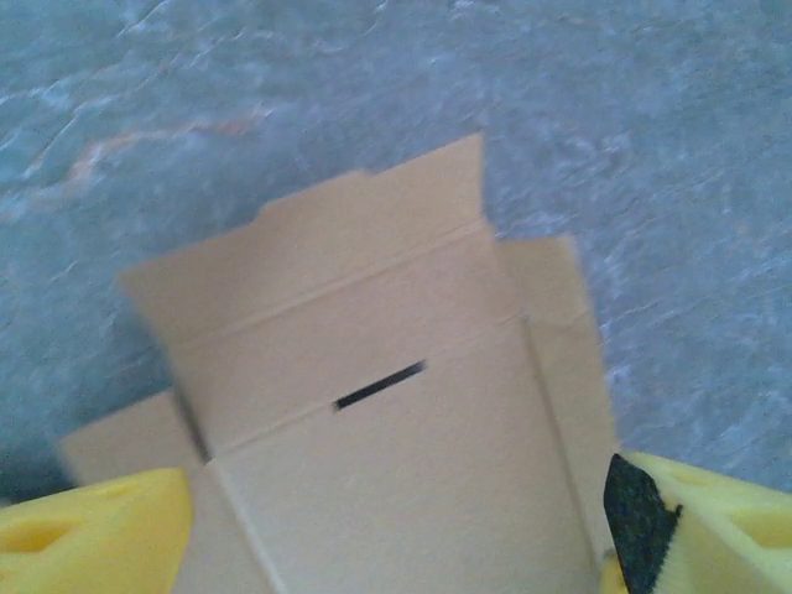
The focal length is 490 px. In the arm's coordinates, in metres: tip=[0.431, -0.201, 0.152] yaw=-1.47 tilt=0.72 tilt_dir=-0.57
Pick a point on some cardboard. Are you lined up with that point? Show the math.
Cardboard: at (389, 368)
Where the gripper would land if lowered straight down: (250, 405)
Error right in the image ≈ 0.043 m
Error up in the image ≈ 0.017 m
Image right, in the arm's axes = (cos(yaw), sin(yaw)) = (cos(-1.47), sin(-1.47)) = (0.101, -0.995)
Image up, in the arm's axes = (-sin(yaw), cos(yaw)) = (0.995, 0.101)
Move = error right × image right + error up × image up = 0.043 × (0.101, -0.995) + 0.017 × (0.995, 0.101) = (0.021, -0.041) m
Goal = tip + move = (0.431, -0.201) + (0.021, -0.041) = (0.452, -0.242) m
Length of the move = √(0.021² + (-0.041)²) = 0.046 m
Lined up (within 0.02 m)? 0.046 ≥ 0.02, so no
